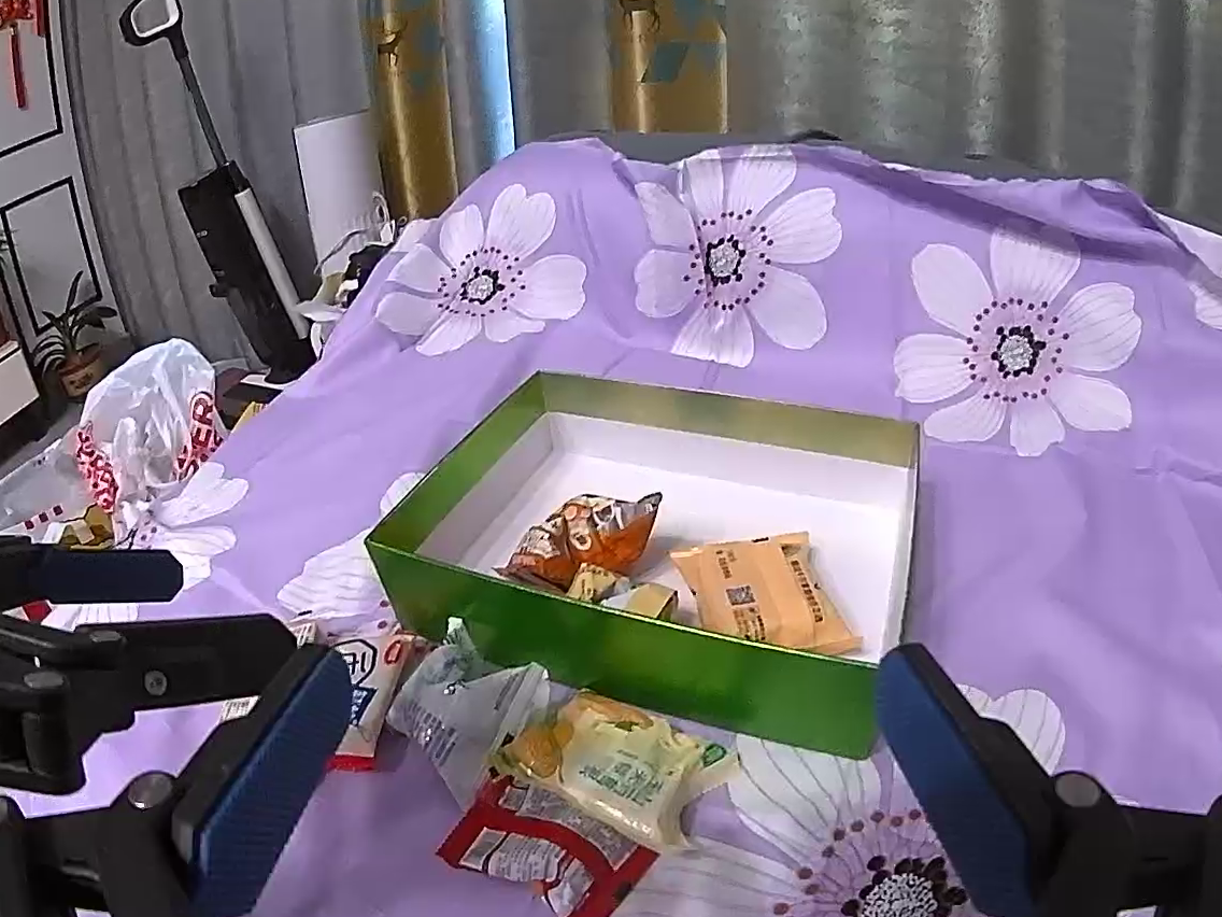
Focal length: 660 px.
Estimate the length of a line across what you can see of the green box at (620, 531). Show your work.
Physical size ≈ 28.8 cm
Edge pixels: (415, 486), (904, 595)
Size in the image = √((904 - 415)² + (595 - 486)²) = 501 px
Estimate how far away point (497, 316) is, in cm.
72.1
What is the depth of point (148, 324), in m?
1.855
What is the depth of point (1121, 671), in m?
0.276
